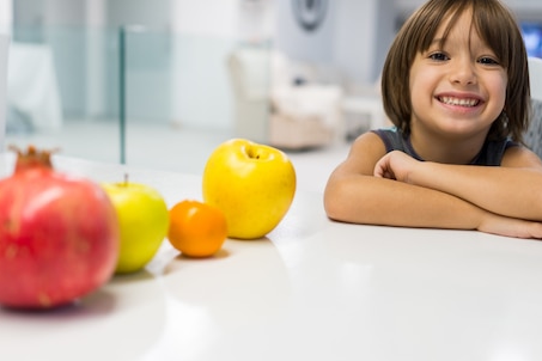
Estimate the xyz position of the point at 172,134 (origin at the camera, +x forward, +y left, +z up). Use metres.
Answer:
(4.28, 0.57, 0.27)

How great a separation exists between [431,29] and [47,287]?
0.79 meters

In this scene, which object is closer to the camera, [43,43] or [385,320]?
[385,320]

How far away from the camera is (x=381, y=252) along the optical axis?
0.80 m

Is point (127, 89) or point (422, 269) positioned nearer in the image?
point (422, 269)

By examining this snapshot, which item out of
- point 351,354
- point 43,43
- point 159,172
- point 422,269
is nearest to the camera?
point 351,354

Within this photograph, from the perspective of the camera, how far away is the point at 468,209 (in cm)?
94

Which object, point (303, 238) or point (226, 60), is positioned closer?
point (303, 238)

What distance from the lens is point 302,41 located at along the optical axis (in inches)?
398

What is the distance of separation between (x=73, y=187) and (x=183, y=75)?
399cm

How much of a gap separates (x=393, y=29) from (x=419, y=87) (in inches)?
403

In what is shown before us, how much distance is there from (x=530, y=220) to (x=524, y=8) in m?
9.59

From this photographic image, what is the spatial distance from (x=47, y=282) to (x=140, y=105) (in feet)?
11.5

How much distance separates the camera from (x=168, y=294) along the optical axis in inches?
24.5

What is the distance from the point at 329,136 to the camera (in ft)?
21.6

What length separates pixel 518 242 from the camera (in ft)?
2.91

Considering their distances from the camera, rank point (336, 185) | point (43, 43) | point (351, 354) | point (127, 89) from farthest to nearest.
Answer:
1. point (43, 43)
2. point (127, 89)
3. point (336, 185)
4. point (351, 354)

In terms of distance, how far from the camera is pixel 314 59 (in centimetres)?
1058

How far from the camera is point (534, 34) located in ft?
31.8

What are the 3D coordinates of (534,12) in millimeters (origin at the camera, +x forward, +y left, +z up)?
(9902, -3626, 2315)

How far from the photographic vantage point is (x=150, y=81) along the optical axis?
13.4ft

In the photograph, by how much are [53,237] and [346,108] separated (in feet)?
21.2

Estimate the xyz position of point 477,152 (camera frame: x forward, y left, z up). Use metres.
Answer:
(1.26, -0.36, 0.05)
